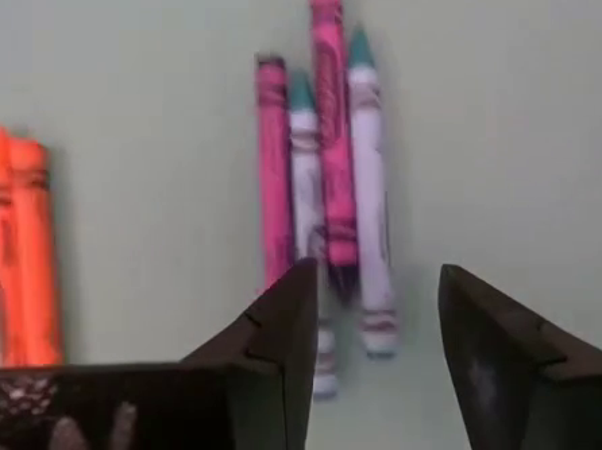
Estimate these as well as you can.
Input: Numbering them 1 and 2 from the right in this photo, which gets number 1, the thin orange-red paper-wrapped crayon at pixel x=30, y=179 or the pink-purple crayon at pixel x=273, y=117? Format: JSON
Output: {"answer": "the pink-purple crayon"}
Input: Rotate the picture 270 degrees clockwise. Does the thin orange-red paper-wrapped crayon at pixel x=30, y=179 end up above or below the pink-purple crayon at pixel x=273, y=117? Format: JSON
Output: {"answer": "below"}
